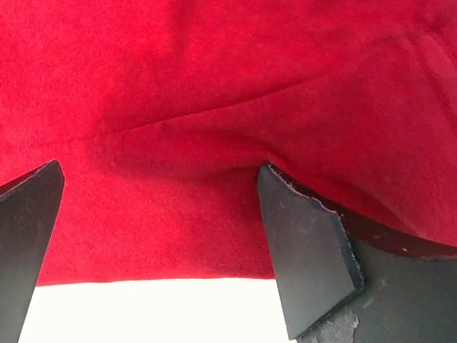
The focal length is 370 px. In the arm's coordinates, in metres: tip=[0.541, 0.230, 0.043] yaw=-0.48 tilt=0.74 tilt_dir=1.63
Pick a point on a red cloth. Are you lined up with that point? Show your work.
Red cloth: at (163, 46)
Going straight down, the gripper lands at: (167, 165)
Gap right in the picture: about -0.004 m
Gap up in the picture: about 0.050 m
Picture right, in the arm's axes = (cos(yaw), sin(yaw)) = (cos(-0.48), sin(-0.48)) = (0.887, -0.462)
Picture up, in the arm's axes = (-sin(yaw), cos(yaw)) = (0.462, 0.887)
Move = gap right * picture right + gap up * picture up = -0.004 * (0.887, -0.462) + 0.050 * (0.462, 0.887) = (0.020, 0.046) m
Goal = tip + move = (0.541, 0.230) + (0.020, 0.046) = (0.561, 0.276) m
Distance to move = sqrt(0.020^2 + 0.046^2) = 0.050 m
Lined up (within 0.02 m)? 0.050 >= 0.02, so no
